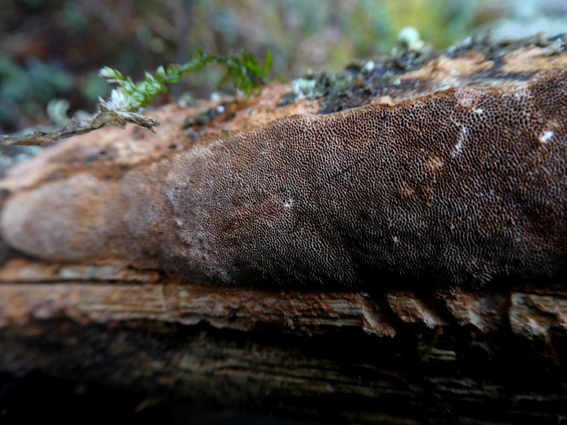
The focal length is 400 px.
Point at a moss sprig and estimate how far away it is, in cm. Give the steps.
Pixel: (172, 75)
Endpoints: (101, 100), (271, 62)
Size in pixels = √((271 − 101)² + (100 − 62)²) = 174 px
Actual size ≈ 2.2 cm
Distance = focal length × actual size / size in pixels = 400 × 2.2 / 174 = 5.1 cm
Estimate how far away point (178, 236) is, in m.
0.05
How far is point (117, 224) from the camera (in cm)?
5.4
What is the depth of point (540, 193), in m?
0.04
